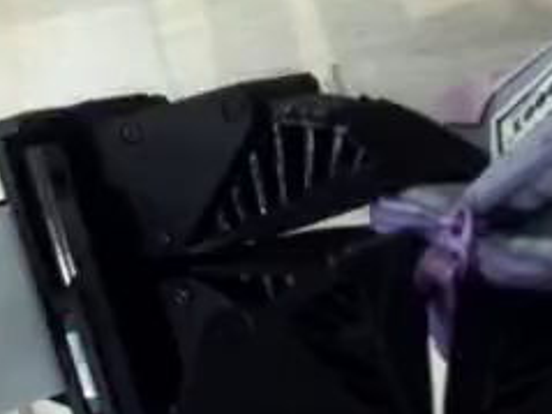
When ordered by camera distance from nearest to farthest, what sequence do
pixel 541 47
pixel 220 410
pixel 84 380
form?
pixel 220 410
pixel 84 380
pixel 541 47

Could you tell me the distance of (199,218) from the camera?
238 millimetres

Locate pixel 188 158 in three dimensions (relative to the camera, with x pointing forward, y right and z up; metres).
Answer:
(0.236, -0.023, 0.013)

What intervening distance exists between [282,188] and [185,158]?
1.09 inches

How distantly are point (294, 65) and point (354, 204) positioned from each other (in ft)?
0.60

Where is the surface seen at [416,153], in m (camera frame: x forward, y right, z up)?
(0.217, 0.037, 0.014)

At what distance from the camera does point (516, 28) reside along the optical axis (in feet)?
0.99

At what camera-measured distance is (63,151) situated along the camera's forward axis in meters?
0.25

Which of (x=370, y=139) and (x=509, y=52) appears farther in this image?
(x=509, y=52)

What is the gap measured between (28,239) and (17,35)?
366 millimetres

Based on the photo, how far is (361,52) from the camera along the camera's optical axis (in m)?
0.36

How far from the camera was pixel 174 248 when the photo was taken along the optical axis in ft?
0.80

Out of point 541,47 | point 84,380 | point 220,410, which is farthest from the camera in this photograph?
point 541,47

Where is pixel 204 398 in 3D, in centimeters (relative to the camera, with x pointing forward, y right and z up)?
(13.0, -1.0, -2.8)

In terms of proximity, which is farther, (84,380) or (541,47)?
(541,47)

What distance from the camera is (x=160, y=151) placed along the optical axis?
240 mm

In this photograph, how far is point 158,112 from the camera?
0.24 m

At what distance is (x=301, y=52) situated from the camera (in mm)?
391

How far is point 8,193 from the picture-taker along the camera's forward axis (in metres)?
0.25

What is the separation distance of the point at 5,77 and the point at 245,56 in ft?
0.83

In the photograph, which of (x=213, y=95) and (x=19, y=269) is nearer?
(x=213, y=95)

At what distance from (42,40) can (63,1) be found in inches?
1.61
